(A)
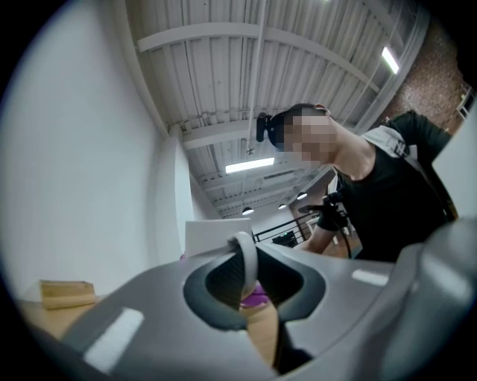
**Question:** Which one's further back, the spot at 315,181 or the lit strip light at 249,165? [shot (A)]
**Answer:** spot at 315,181

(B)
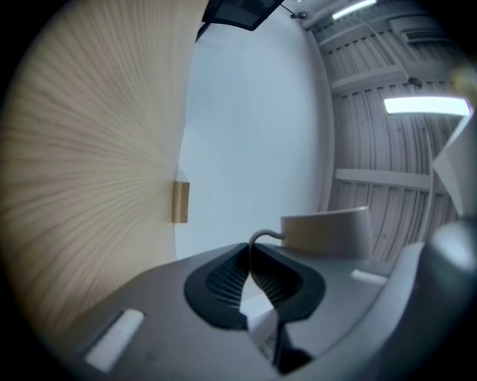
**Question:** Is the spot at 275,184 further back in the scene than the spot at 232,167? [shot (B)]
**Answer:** yes

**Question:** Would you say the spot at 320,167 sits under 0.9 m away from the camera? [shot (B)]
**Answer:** no

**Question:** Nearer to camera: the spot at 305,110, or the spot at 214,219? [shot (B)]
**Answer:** spot at 214,219

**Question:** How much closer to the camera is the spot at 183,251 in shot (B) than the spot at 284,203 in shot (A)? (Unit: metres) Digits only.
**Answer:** 4.35

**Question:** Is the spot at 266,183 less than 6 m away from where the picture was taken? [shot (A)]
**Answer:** yes

